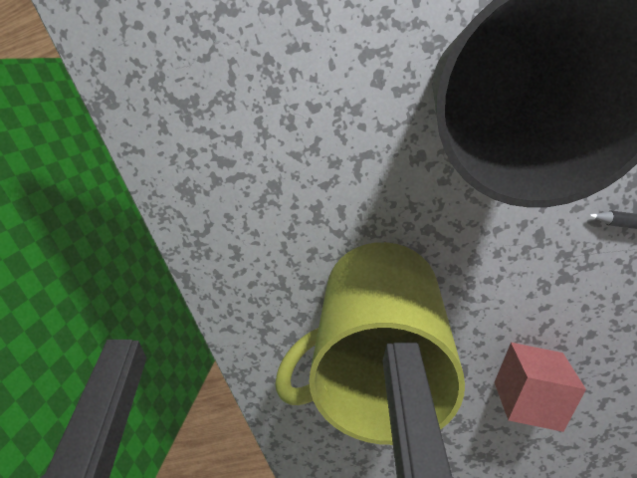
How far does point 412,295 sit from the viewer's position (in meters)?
0.243

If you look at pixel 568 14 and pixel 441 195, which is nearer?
pixel 568 14

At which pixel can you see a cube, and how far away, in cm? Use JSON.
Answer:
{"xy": [538, 386], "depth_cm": 29.1}

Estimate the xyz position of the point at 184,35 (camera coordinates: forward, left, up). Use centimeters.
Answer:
(26.7, 8.1, 12.3)

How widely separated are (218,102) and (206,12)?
0.051 meters

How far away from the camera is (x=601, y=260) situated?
293mm

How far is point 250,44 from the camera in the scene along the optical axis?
265mm

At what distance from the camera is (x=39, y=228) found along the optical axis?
21.96 inches

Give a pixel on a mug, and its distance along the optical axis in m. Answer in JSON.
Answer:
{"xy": [355, 360], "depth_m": 0.301}

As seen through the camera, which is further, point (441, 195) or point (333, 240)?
point (333, 240)

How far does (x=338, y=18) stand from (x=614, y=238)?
0.223 meters

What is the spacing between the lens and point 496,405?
0.348 m

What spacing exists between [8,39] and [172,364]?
1.005 m

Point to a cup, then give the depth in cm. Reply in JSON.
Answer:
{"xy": [540, 100], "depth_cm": 23.7}

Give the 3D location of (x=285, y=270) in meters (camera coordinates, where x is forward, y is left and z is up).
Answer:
(0.322, 0.024, -0.023)

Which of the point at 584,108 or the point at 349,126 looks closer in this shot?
the point at 584,108

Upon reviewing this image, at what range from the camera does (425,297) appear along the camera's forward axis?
0.816 ft

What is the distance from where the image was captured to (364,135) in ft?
0.914

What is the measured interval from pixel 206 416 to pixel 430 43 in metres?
1.601

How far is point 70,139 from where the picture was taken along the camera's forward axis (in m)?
0.653
